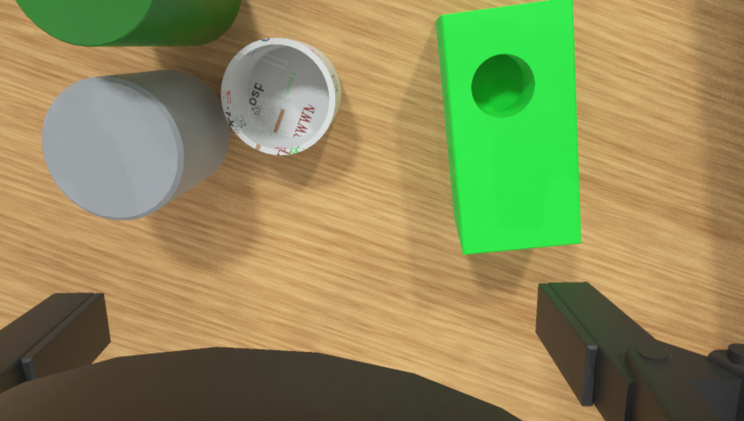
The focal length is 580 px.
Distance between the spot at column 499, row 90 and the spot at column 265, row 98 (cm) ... 7.7
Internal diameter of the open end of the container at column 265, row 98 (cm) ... 3.1
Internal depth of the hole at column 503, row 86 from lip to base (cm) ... 1.7
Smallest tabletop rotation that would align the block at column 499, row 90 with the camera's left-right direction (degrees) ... 83
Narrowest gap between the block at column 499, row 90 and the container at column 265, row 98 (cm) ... 3.2
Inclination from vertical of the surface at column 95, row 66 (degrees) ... 90
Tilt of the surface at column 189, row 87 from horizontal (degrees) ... 90
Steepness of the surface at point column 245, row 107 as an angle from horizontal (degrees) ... 87
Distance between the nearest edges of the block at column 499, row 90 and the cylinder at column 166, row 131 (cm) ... 7.3
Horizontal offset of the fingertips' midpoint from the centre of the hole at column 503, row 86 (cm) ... 6.6
